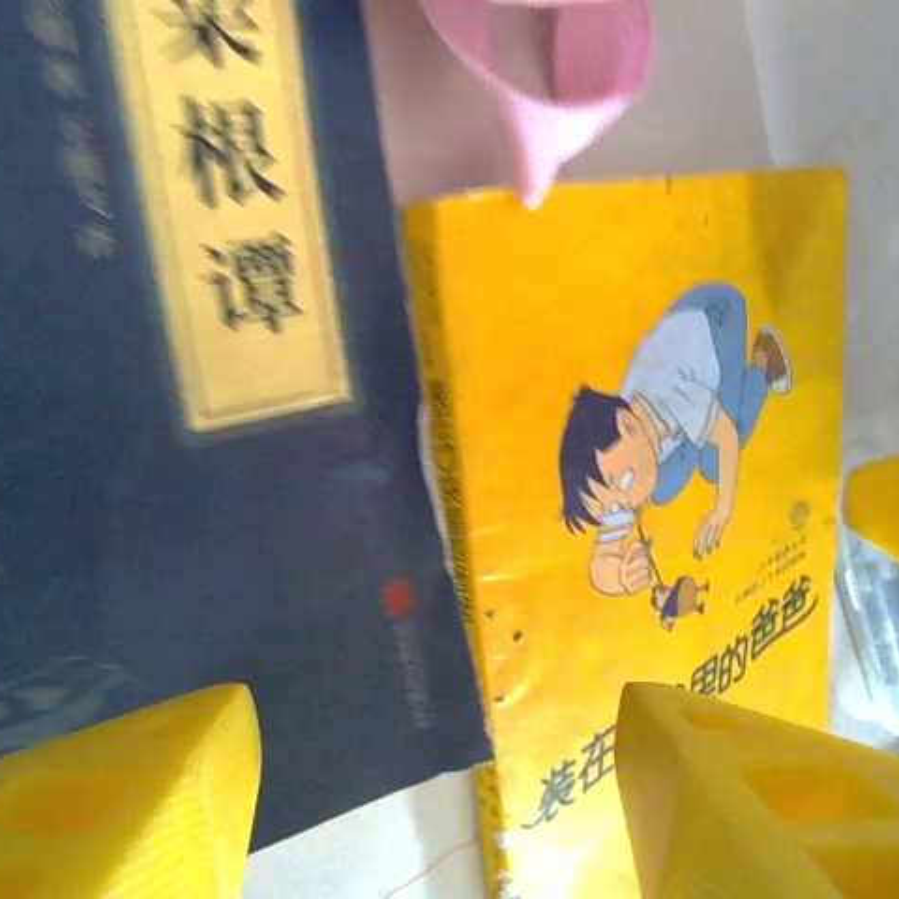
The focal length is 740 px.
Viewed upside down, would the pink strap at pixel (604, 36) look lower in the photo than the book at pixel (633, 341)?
Yes

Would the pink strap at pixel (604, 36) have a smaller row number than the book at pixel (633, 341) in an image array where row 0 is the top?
Yes

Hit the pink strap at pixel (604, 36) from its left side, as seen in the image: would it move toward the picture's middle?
No

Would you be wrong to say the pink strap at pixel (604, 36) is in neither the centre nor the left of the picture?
No

